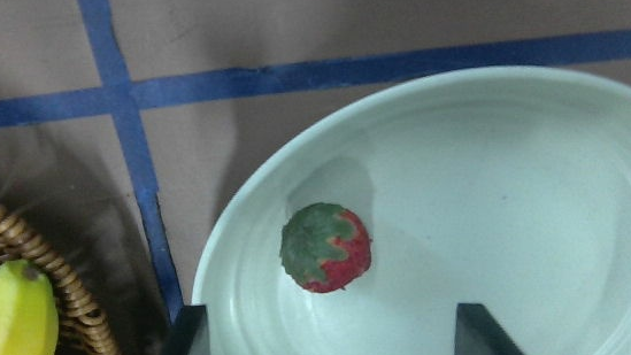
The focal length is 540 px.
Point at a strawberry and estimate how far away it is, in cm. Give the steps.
Pixel: (324, 248)
Edges: (288, 272), (360, 221)
Size in the image = √((360 - 288)² + (272 - 221)²) = 88 px
Real size ≈ 3.0 cm
Depth = focal length · real size / size in the image = 540 · 3.0 / 88 = 18.4 cm
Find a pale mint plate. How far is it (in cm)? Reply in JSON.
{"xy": [498, 185], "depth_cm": 19.0}
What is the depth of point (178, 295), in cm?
22.5
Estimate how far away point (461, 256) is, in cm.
20.6
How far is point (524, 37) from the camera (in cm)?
16.9
